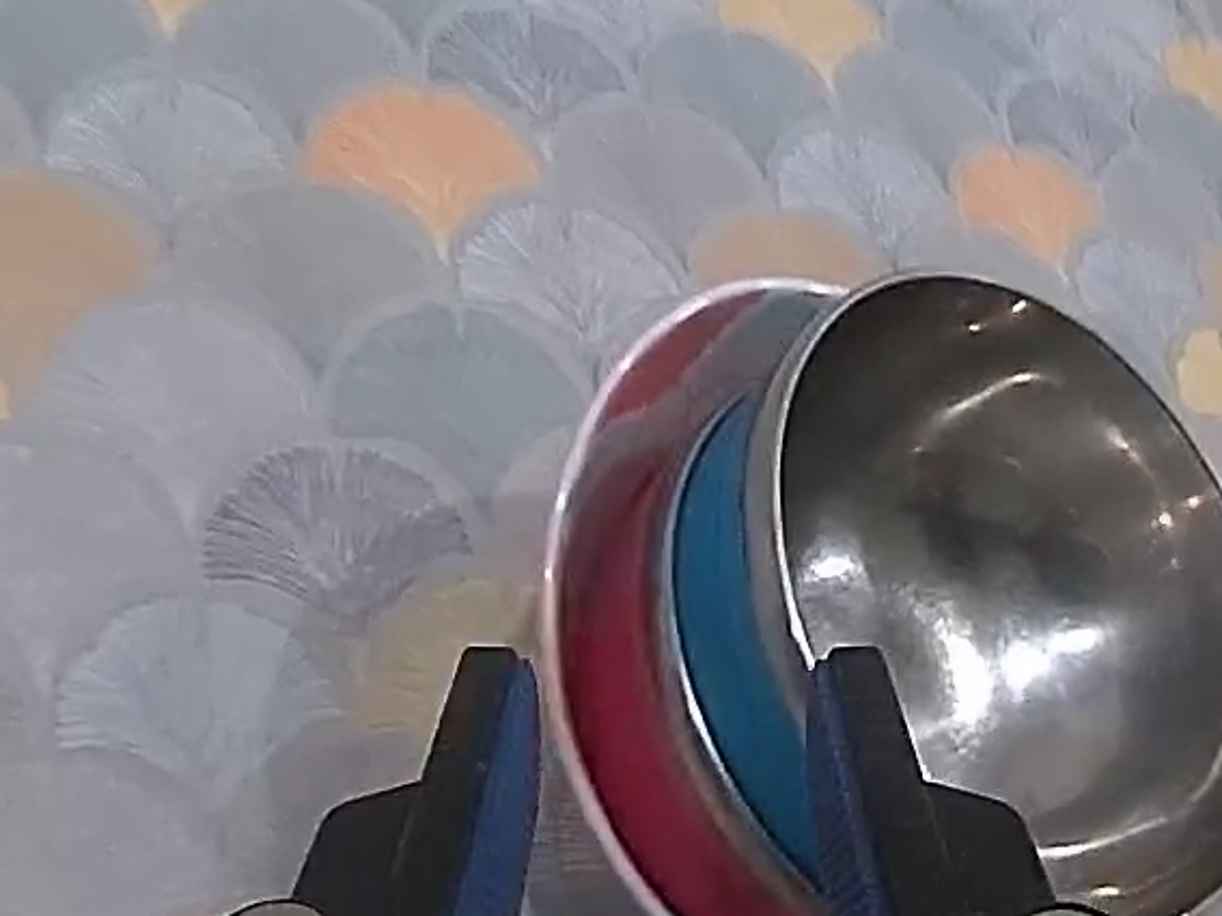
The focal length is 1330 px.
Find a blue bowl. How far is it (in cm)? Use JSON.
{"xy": [705, 578], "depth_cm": 18.7}
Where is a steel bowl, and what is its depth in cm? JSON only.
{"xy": [981, 501], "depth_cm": 23.1}
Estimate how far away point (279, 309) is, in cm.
29.2
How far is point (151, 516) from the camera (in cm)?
25.7
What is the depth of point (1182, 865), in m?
0.197
